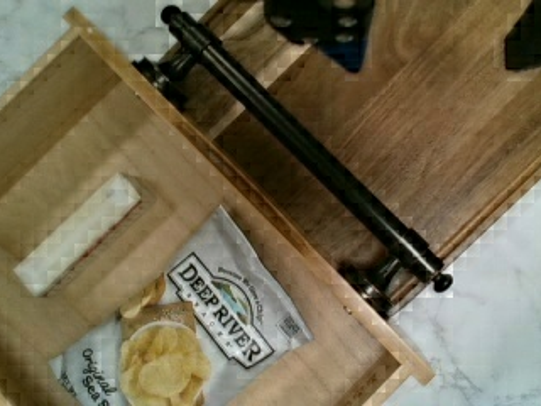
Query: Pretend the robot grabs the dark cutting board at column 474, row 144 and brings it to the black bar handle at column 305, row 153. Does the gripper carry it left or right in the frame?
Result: left
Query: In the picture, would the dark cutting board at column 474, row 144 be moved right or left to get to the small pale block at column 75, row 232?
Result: left
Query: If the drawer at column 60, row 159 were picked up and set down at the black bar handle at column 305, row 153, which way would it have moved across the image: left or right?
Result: right
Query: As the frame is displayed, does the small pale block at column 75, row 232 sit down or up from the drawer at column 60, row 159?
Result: down
